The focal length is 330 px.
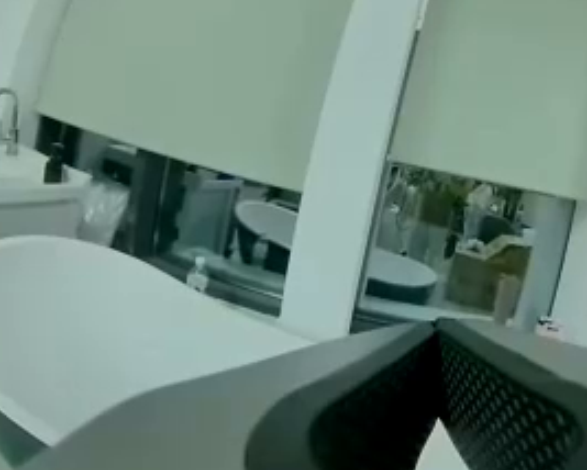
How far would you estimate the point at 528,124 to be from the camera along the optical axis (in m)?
0.874

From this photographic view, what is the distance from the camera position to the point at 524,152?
898 millimetres

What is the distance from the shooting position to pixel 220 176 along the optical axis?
5.016 ft

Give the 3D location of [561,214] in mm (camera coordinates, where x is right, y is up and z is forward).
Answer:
(1061, 34, 1056)

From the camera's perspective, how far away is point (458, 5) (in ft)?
2.878

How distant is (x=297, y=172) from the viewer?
3.835 ft

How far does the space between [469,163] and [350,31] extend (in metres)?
0.583

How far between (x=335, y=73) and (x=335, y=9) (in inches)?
13.17

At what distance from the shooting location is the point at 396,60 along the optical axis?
85.1cm

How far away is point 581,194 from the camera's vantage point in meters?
0.851

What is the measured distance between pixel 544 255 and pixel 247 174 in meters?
1.221

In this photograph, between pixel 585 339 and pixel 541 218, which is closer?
pixel 585 339

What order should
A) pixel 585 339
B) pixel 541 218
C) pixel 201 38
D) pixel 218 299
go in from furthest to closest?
pixel 218 299 > pixel 201 38 > pixel 541 218 > pixel 585 339

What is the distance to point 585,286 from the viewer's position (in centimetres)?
87.2

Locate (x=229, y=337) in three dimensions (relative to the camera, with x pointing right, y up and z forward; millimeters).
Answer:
(-202, -311, 1105)

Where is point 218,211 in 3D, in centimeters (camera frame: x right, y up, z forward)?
(-32.8, 9.5, 156.9)

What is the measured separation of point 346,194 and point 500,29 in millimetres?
802

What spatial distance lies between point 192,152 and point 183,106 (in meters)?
0.180

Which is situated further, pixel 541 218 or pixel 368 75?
pixel 541 218

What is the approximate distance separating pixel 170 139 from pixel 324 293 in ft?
2.698

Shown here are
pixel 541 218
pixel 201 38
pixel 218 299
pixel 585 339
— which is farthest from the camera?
pixel 218 299

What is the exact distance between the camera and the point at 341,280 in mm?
1019
